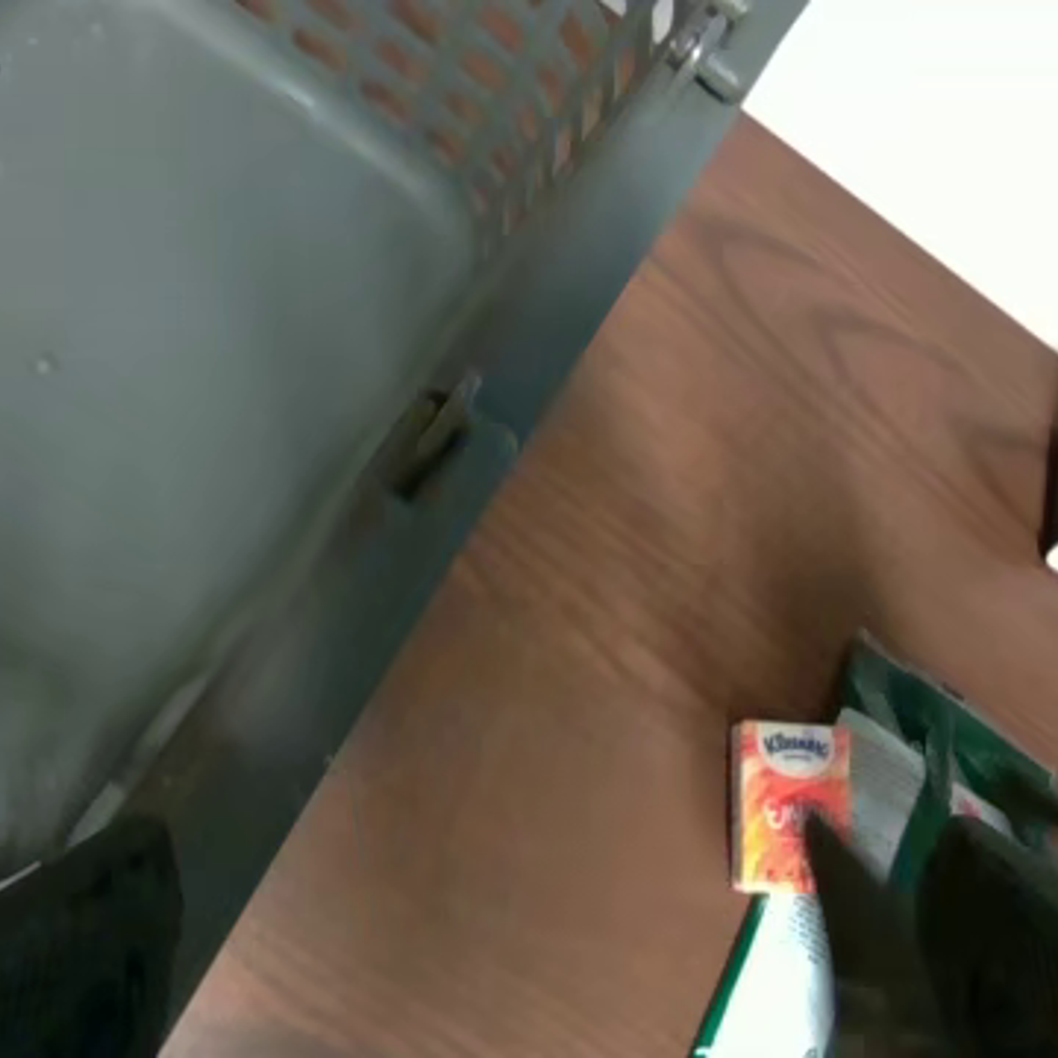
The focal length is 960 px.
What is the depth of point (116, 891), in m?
0.085
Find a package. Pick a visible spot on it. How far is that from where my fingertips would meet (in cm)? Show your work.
Where the fingertips would meet: pixel (532, 869), depth ≈ 9.5 cm
Package: pixel (786, 753), depth ≈ 42.7 cm
Forward = object depth - fingertip depth = 42.7 - 9.5 = 33.2 cm
Right of the fingertips ≈ 11.0 cm
Down from the fingertips ≈ 6.6 cm
Total distance = √(forward² + right² + down²) = √(33.2² + 11.0² + 6.6²) = 35.6 cm
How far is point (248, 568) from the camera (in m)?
0.376
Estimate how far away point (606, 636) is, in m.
0.447
